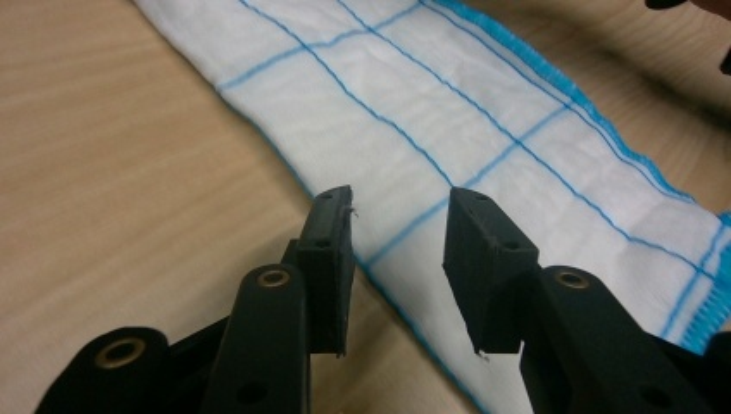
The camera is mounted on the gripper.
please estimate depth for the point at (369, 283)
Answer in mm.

approx. 123 millimeters

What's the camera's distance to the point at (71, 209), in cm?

approx. 11.9 centimeters

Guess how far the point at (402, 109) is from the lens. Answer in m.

approx. 0.167 meters

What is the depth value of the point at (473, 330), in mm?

approx. 82 millimeters

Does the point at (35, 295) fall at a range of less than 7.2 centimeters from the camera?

no

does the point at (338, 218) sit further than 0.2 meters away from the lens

no

